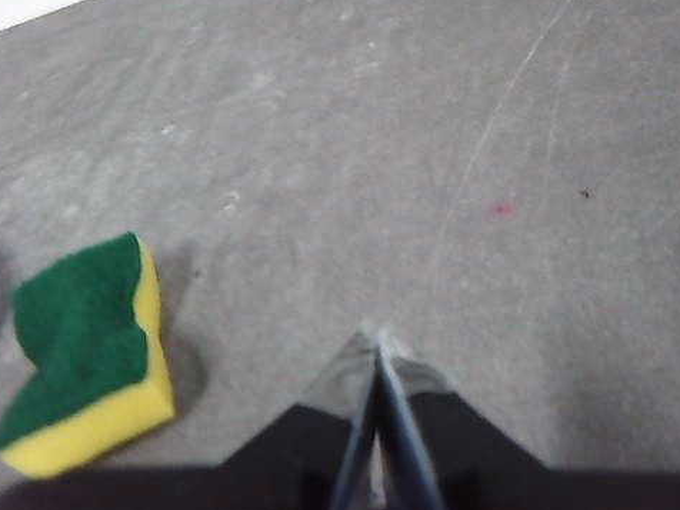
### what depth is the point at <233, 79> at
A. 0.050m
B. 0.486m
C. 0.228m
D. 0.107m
B. 0.486m

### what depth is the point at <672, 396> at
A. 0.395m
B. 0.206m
B. 0.206m

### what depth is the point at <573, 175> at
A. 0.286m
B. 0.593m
A. 0.286m

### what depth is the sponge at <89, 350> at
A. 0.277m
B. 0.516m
A. 0.277m

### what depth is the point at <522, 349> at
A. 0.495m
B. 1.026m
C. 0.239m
C. 0.239m

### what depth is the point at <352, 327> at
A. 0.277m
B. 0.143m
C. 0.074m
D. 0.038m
A. 0.277m

